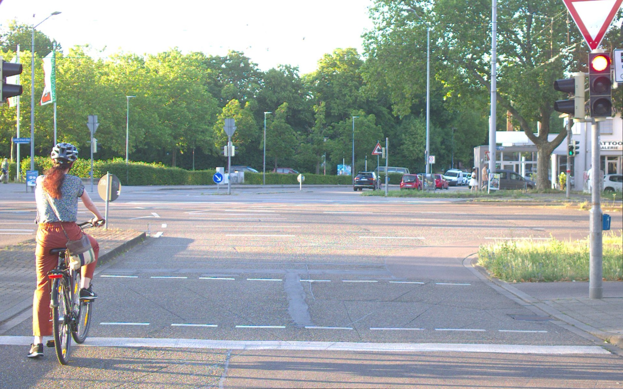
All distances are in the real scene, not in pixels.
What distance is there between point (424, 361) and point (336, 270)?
827cm

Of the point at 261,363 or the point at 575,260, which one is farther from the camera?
the point at 575,260

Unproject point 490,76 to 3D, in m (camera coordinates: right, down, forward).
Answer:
(11.44, -7.18, 70.16)

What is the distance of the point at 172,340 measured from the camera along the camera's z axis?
10359 millimetres

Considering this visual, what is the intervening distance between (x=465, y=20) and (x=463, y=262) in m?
46.3

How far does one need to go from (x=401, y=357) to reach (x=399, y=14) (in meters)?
60.2

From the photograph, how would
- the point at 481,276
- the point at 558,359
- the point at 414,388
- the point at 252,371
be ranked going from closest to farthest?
1. the point at 414,388
2. the point at 252,371
3. the point at 558,359
4. the point at 481,276

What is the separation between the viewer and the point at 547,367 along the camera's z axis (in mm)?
9284

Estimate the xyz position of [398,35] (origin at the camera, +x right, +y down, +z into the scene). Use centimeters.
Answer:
(564, -973, 7010)

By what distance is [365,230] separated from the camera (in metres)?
27.2

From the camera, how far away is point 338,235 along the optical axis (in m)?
25.4

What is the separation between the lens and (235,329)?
37.6 feet

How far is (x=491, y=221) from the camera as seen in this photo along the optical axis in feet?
101

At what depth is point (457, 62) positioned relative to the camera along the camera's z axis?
63.9 meters

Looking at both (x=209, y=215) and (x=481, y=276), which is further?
(x=209, y=215)

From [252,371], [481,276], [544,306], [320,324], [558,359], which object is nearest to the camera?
[252,371]

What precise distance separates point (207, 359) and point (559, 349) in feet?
11.0

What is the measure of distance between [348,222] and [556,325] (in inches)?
692

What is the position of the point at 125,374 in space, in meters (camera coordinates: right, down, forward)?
(-1.43, 1.42, 8.67)

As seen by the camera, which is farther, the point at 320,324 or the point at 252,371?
the point at 320,324

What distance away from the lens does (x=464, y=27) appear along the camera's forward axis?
64049 mm

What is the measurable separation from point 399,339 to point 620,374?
8.24 feet

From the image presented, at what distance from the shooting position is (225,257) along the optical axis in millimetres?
19315
